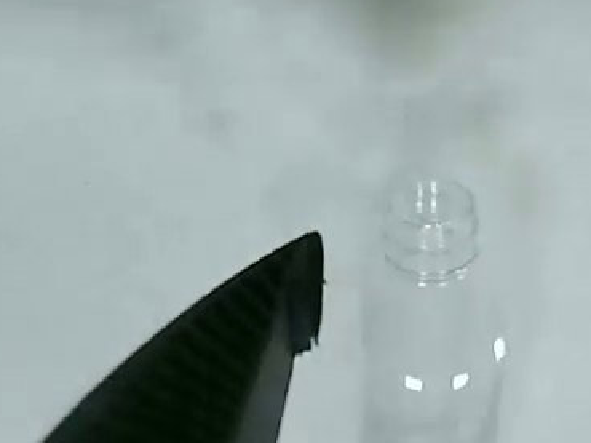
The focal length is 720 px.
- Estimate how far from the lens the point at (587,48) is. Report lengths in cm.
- 15.3 cm
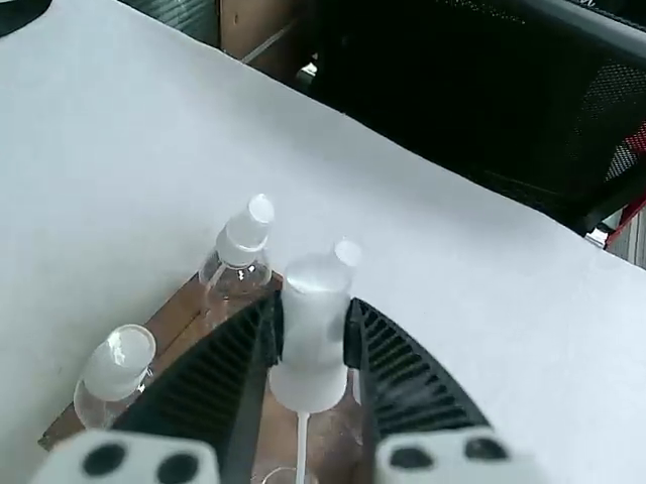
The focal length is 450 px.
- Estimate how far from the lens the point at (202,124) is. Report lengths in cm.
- 46.7 cm
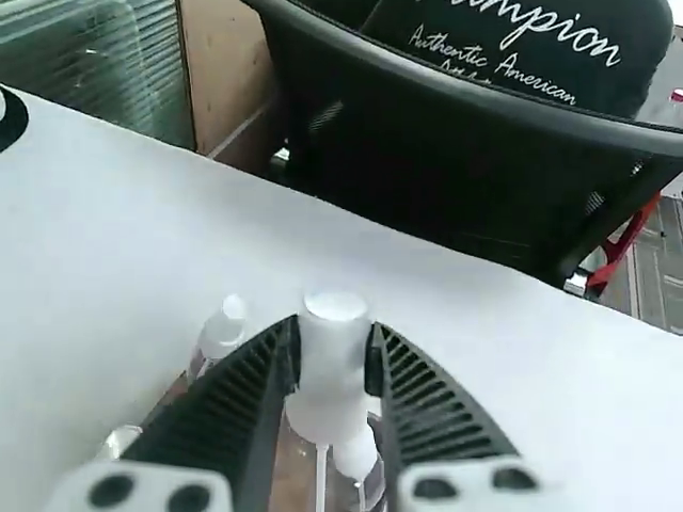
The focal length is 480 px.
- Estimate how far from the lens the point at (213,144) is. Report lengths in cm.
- 132.0 cm
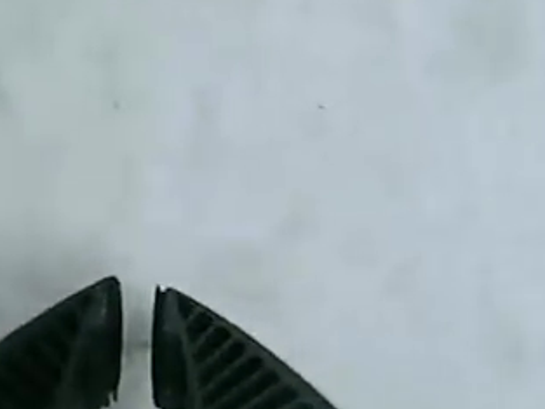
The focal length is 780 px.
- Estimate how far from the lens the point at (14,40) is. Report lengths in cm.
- 14.9 cm
